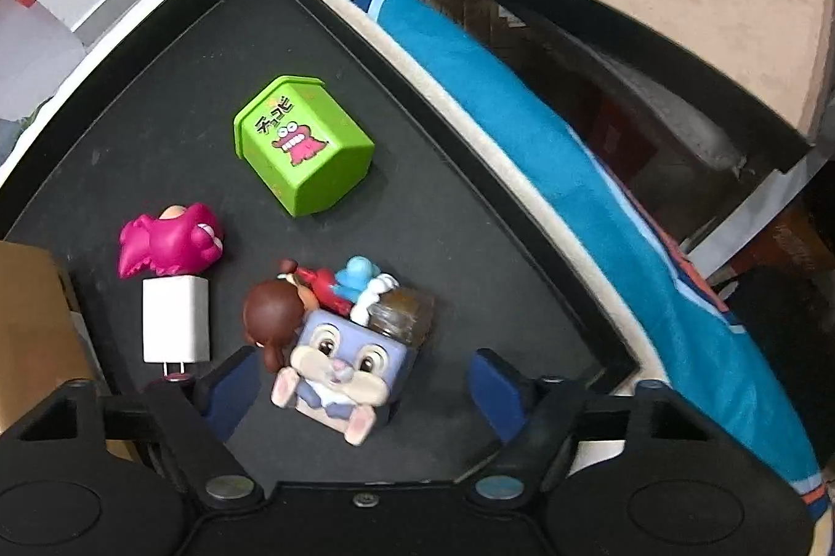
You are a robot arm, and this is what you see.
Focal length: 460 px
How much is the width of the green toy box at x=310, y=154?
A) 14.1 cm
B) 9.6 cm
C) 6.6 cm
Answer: C
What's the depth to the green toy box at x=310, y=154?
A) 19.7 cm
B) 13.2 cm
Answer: A
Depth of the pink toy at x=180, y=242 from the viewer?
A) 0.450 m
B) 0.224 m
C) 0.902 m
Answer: B
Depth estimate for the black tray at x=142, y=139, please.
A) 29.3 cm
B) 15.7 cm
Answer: A
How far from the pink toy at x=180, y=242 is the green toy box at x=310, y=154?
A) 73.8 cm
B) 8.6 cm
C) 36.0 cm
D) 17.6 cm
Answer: B
